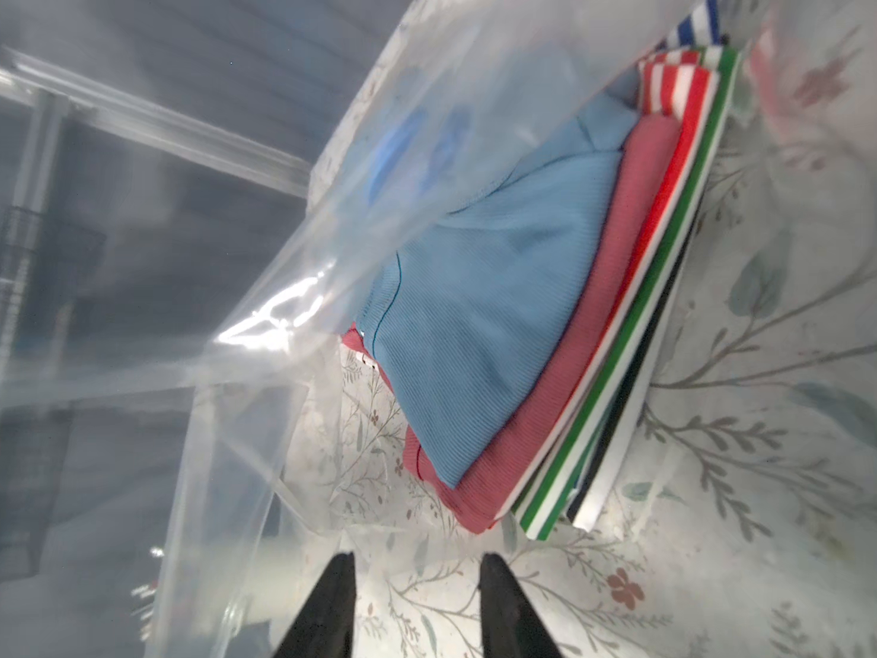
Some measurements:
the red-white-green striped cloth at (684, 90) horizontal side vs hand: right
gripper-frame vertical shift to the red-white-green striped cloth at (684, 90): 10.0 cm up
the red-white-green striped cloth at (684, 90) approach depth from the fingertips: 9.3 cm
